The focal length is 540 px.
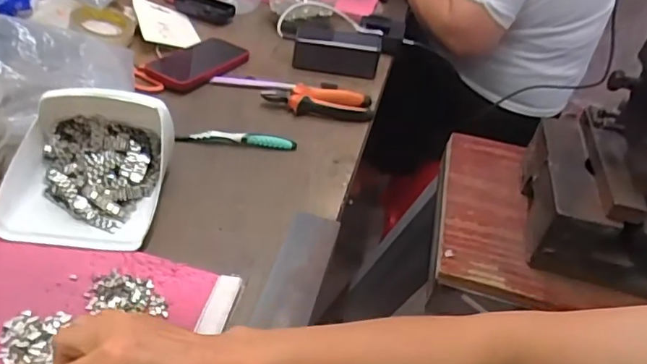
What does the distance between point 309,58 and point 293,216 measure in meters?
0.349

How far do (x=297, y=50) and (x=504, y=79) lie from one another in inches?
18.04

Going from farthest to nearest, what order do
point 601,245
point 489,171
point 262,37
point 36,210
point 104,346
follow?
1. point 262,37
2. point 489,171
3. point 601,245
4. point 36,210
5. point 104,346

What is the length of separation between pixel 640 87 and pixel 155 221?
1.654ft

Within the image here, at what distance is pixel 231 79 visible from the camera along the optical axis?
2.529ft

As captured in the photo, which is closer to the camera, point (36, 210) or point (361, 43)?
point (36, 210)

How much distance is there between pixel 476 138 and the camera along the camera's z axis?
820mm

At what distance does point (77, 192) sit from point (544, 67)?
918mm

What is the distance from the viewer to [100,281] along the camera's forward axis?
450 mm

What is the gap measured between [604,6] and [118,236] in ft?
3.198

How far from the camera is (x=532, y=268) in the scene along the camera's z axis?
61.7cm

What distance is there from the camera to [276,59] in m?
0.860

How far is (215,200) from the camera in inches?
22.81

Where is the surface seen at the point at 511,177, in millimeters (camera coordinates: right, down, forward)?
(248, -5, 761)

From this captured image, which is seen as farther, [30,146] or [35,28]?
[35,28]

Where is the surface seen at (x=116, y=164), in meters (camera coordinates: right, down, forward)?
(-0.218, -0.019, 0.546)

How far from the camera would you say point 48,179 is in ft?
1.742

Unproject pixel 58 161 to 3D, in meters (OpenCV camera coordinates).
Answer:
(-0.283, -0.023, 0.546)

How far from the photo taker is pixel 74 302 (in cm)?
43.2

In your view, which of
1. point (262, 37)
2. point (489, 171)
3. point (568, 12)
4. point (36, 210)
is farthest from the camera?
point (568, 12)

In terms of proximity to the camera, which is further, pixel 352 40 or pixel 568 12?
pixel 568 12

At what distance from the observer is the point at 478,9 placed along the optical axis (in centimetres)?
98.3

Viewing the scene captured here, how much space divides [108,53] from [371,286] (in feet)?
1.961
